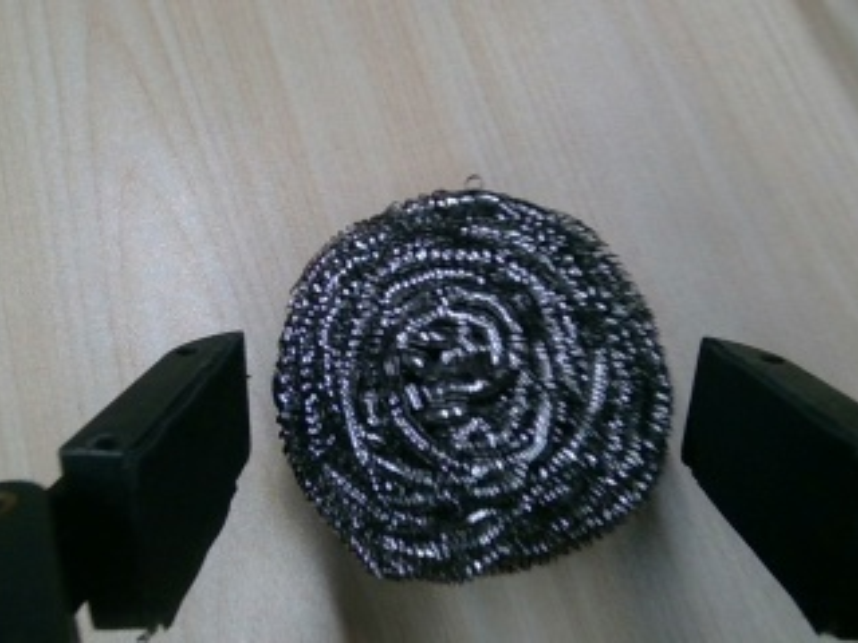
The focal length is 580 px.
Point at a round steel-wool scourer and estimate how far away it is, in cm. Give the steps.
Location: (473, 389)
Edges: (281, 439), (656, 326)
Apparent span = √((656 − 281)² + (439 − 326)²) = 392 px
Physical span ≈ 5.7 cm
Depth = focal length × physical span / apparent span = 580 × 5.7 / 392 = 8.4 cm
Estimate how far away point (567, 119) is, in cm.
12.5
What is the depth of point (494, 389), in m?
0.079
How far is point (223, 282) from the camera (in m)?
0.122
